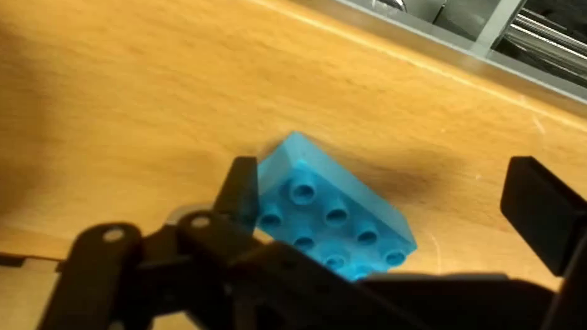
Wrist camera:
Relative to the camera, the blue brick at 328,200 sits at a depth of 16.5 centimetres.
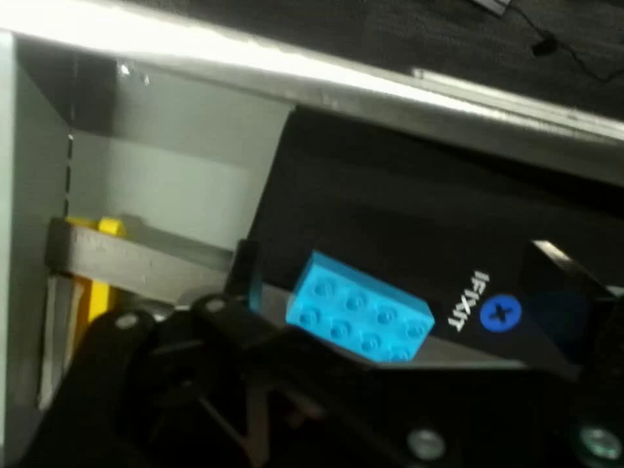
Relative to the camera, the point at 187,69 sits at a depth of 17.1 centimetres.
